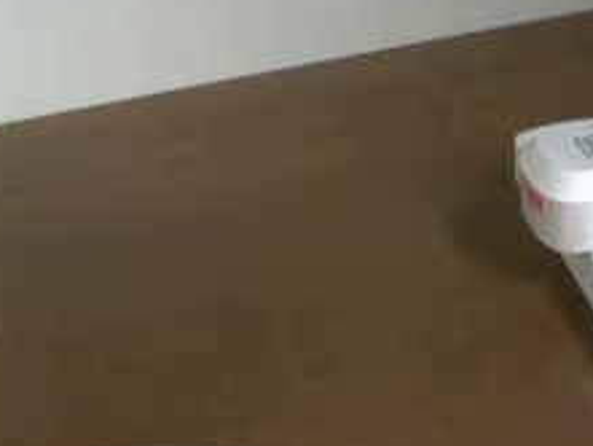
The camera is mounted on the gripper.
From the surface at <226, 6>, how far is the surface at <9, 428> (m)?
That's roughly 0.346 metres.
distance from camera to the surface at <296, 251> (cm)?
The camera is 43.5 centimetres from the surface at <296, 251>.
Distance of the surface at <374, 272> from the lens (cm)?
41.3 centimetres.
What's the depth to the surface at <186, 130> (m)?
The depth is 0.566 metres.
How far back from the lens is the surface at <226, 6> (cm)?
Approximately 59.6 centimetres.
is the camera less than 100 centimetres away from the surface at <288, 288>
yes
